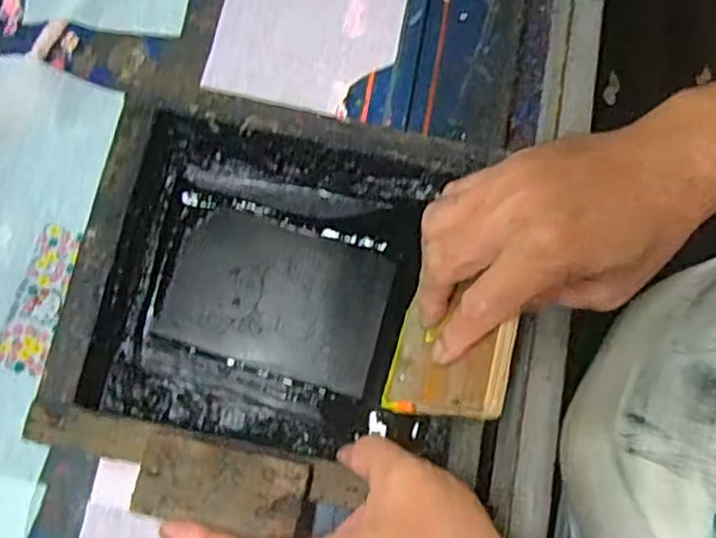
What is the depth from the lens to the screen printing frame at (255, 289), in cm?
42.9
